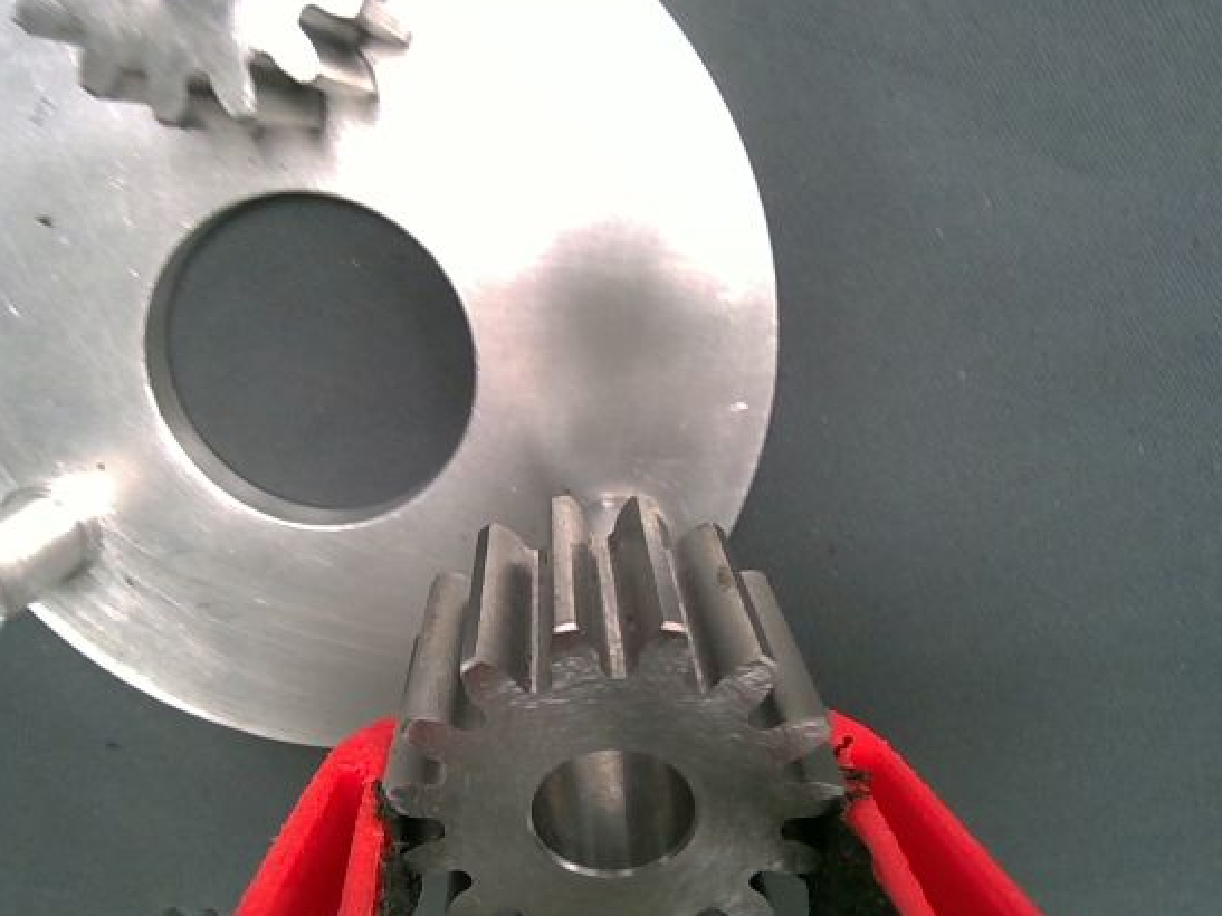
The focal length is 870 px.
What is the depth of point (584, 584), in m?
0.082
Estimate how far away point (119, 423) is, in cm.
13.4
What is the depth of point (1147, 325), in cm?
12.2
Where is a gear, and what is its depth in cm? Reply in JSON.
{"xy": [613, 747], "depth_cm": 7.6}
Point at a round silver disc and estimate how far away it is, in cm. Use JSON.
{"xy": [548, 139], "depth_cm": 11.3}
